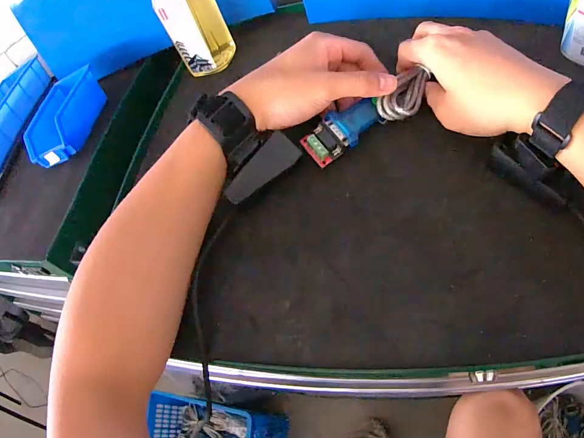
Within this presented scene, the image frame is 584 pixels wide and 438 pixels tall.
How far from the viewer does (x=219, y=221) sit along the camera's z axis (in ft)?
0.99

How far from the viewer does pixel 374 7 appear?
0.40 metres

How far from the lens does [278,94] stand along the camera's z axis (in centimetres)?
28.8

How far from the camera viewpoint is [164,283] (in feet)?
0.83

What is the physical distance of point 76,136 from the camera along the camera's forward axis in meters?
0.48

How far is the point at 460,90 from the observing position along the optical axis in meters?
0.24

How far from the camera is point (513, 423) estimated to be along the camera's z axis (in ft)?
1.19

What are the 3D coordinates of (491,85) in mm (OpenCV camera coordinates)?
(138, -96, 225)

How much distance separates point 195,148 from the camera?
0.28 metres

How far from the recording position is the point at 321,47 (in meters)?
0.30
